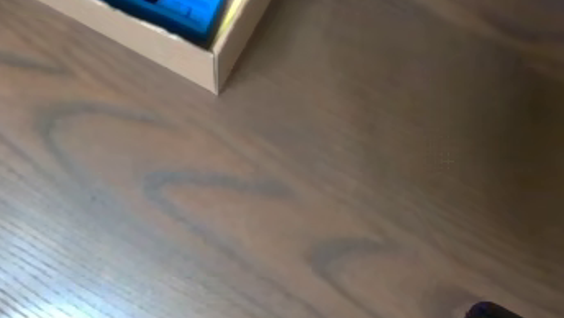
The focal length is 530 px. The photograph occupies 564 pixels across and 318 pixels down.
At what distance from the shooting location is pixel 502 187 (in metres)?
0.432

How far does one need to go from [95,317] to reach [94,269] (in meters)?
0.035

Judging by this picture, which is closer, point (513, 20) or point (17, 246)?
point (17, 246)

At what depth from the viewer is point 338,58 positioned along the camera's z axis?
43.0cm

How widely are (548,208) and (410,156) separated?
0.109 m

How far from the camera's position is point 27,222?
387mm

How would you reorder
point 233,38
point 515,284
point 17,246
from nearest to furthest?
point 233,38 → point 17,246 → point 515,284

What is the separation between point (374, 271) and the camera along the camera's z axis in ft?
1.356

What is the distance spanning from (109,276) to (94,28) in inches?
7.68

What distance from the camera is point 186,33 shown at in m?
0.404

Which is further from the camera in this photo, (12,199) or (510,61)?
(510,61)

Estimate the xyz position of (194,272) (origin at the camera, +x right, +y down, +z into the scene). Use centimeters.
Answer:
(-6.7, 8.6, 39.7)

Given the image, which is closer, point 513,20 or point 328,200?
point 328,200

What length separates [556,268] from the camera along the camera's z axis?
16.88 inches

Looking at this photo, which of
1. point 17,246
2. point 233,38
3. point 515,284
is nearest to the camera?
point 233,38

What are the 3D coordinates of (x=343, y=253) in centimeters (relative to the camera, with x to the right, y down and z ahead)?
(4.4, 7.1, 41.2)

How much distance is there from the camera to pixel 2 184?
388mm

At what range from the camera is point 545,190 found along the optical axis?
43.5cm

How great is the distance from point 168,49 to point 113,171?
0.111 metres

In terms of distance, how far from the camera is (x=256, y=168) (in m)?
0.412

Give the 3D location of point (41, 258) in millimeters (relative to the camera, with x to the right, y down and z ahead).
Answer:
(-183, 76, 385)

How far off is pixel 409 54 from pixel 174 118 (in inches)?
7.53

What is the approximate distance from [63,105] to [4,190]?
8.1 cm
